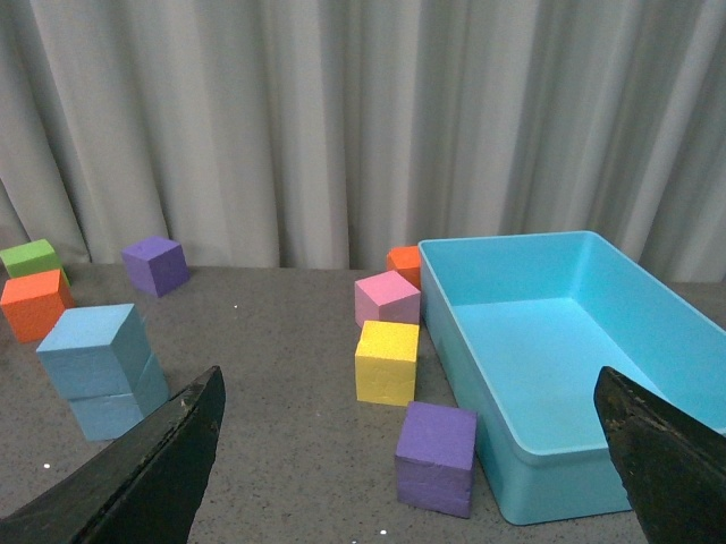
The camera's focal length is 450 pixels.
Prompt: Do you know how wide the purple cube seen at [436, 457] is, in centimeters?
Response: 5.8 centimeters

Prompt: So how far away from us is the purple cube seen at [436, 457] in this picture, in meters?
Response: 0.339 meters

